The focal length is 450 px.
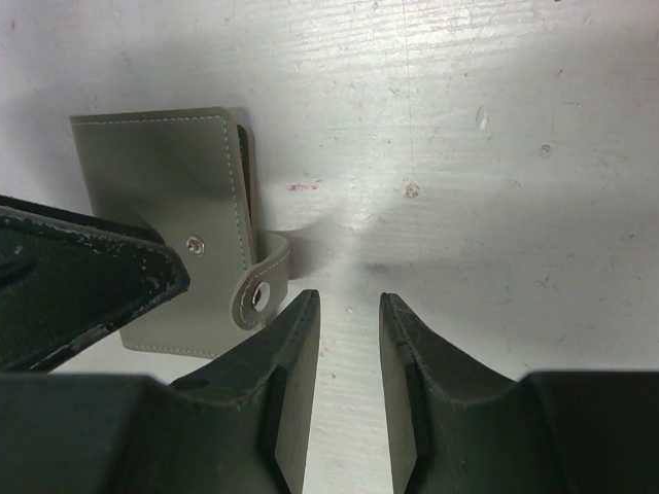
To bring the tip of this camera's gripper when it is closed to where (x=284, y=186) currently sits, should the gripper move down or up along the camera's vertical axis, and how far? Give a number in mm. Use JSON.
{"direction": "up", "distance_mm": 41}

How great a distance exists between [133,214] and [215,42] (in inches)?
3.02

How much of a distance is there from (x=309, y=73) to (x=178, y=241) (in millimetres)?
84

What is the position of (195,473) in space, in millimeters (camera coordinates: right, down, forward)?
(-13, 23, 46)

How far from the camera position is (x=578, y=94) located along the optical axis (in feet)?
0.400

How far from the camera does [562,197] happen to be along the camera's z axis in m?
0.133

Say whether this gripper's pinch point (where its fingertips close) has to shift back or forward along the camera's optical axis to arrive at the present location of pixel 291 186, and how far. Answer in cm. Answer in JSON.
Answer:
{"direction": "forward", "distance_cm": 1.9}

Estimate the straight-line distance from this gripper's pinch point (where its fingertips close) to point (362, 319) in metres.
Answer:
0.030

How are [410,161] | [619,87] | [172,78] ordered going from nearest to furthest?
[619,87] < [410,161] < [172,78]

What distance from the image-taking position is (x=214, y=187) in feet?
0.553

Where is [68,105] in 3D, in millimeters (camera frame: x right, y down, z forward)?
(-111, -60, 196)

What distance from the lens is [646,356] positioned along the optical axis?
139 millimetres

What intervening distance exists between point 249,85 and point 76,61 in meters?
0.081

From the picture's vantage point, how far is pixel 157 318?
204 millimetres

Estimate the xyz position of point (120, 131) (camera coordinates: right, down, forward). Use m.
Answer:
(-0.080, -0.045, 0.177)

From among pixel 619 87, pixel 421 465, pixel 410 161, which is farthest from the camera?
pixel 410 161

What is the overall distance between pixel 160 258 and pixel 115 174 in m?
0.082

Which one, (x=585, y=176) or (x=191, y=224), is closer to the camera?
(x=585, y=176)

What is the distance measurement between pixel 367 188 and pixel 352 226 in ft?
0.051

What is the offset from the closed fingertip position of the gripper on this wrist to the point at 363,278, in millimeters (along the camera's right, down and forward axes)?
(7, -6, 21)

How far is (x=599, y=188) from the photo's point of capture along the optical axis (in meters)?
0.128

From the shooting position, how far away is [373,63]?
14.1 cm

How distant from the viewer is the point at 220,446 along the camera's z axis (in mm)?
51

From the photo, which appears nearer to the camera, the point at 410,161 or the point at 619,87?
the point at 619,87

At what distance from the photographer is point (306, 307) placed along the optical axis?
12.4 centimetres

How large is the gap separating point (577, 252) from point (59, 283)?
0.146 meters

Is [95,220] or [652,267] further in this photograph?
[95,220]
